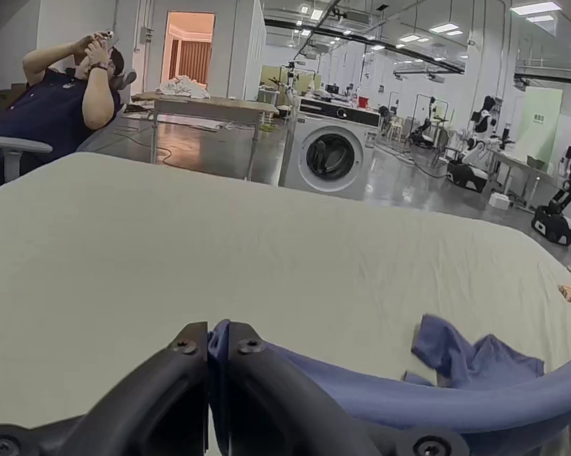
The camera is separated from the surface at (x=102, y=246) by 0.507 meters.
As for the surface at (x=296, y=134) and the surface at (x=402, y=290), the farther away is the surface at (x=296, y=134).
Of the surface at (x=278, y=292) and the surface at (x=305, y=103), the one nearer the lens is the surface at (x=278, y=292).
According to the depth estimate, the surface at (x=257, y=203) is 0.873 meters from the camera.
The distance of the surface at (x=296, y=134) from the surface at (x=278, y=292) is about 1.668 meters.
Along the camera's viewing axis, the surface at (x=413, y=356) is 0.451 meters out.
